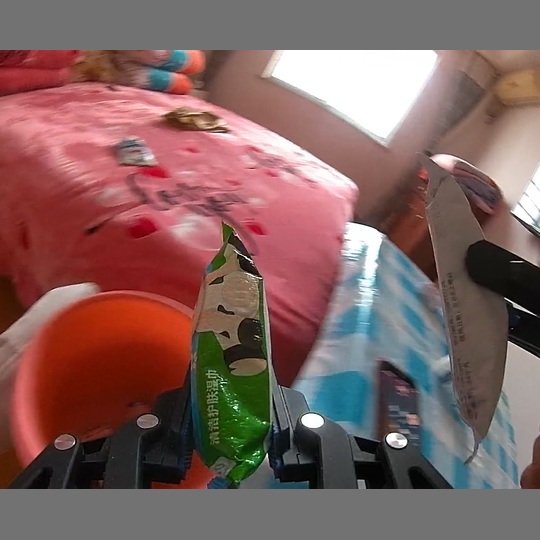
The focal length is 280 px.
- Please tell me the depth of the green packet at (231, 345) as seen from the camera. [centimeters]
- 8.7 cm
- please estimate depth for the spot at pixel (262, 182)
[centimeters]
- 81.0 cm
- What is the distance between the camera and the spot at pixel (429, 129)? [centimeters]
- 217.7 cm
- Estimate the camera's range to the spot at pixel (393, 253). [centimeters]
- 57.1 cm
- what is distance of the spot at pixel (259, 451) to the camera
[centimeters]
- 7.0 cm
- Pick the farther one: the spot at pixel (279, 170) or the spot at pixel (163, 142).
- The spot at pixel (279, 170)
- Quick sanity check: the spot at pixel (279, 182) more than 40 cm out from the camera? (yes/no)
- Yes
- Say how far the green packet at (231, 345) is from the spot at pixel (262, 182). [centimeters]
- 77.6 cm
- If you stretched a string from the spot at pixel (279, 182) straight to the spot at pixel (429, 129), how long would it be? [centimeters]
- 233.2 cm
